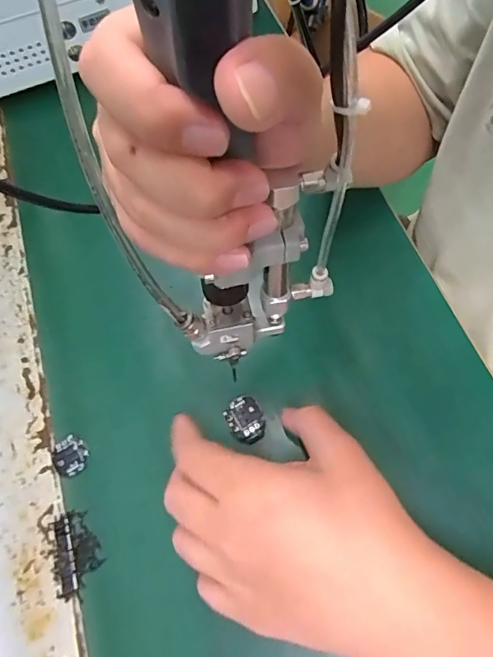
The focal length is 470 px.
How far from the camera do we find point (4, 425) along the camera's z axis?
14.08 inches

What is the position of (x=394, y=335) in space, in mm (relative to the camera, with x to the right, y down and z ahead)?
(118, 2, 363)

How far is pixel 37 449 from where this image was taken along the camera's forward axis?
0.35m

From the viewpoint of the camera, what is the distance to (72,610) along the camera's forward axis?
1.041ft

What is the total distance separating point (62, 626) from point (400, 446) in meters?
0.23

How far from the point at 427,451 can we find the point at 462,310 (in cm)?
11.1

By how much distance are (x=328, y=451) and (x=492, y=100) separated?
227 millimetres

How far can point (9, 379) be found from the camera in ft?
1.20

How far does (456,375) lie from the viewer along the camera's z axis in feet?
1.13

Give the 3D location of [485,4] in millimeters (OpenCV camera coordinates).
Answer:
(138, -188, 233)

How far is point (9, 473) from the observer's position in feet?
1.14

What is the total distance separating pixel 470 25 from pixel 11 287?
38.0 centimetres

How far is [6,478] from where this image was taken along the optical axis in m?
0.34

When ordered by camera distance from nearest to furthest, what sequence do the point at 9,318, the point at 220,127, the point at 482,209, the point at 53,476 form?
the point at 220,127, the point at 482,209, the point at 53,476, the point at 9,318

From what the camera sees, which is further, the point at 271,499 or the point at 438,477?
the point at 438,477

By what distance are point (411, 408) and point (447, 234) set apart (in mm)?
134

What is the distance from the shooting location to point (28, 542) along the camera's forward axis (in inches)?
13.06

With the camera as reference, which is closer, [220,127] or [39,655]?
[220,127]

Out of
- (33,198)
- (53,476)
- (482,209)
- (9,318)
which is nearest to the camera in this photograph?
(33,198)

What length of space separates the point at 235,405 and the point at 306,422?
0.205ft

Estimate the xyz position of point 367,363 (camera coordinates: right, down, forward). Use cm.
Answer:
(9.6, 2.3, 36.6)

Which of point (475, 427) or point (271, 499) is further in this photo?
point (475, 427)

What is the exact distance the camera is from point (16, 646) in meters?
0.31
